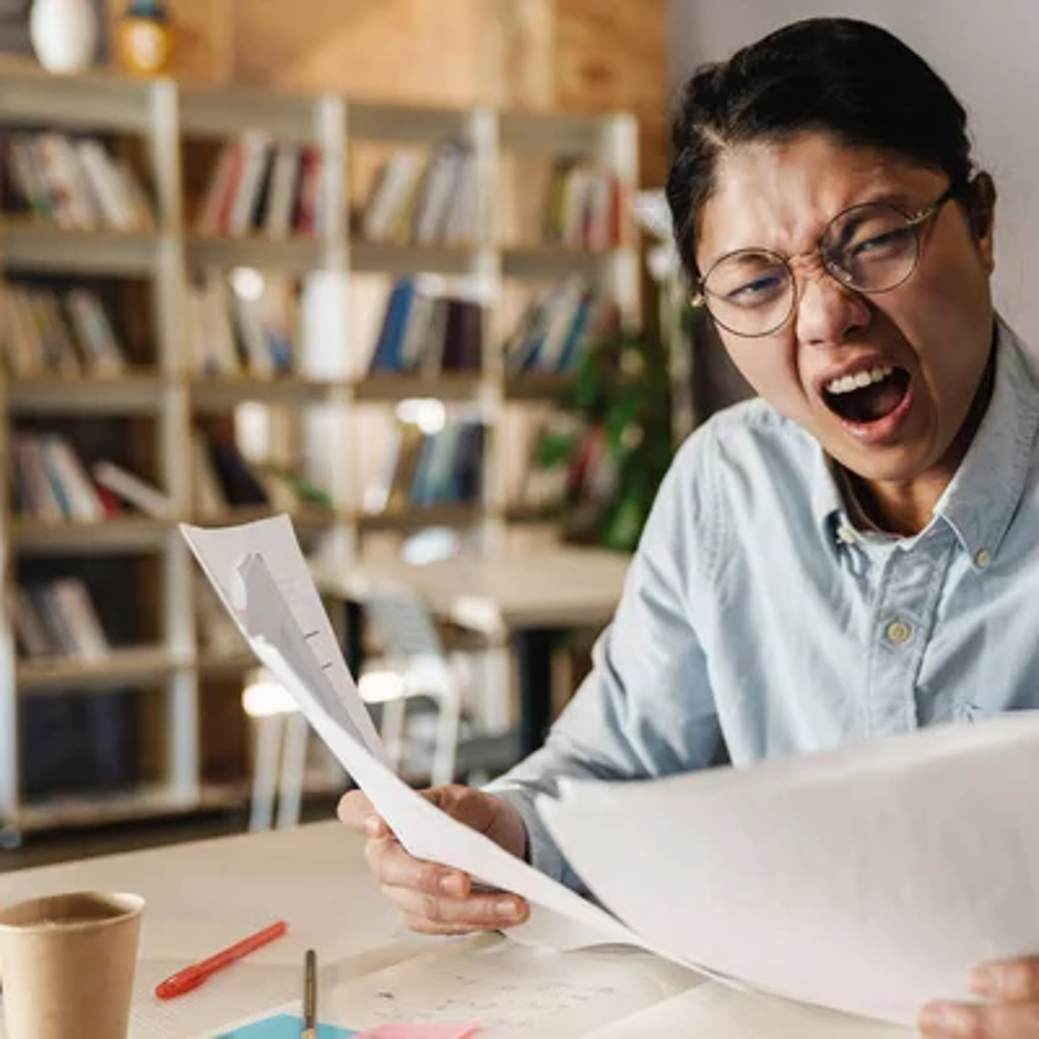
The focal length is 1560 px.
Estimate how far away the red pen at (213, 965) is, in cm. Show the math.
Edges: (155, 996), (288, 928)
Real size across the line of sight ≈ 10.1 cm
Size in the image = √((288 − 155)² + (996 − 928)²) = 149 px
Depth = focal length × real size / size in the image = 1560 × 10.1 / 149 = 105.7 cm
